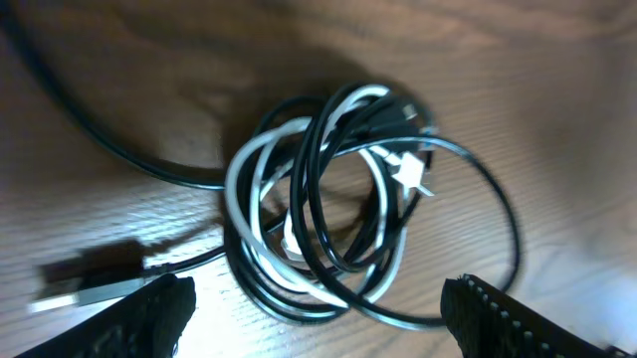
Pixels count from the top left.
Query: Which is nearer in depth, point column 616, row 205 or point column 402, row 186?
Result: Point column 402, row 186.
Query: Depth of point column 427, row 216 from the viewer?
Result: 202 millimeters.
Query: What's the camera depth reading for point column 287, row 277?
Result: 124 millimeters.
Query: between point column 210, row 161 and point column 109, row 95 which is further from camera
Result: Point column 210, row 161.
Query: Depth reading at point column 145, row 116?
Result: 118 millimeters.
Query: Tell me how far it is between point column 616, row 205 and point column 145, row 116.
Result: 437 millimeters.
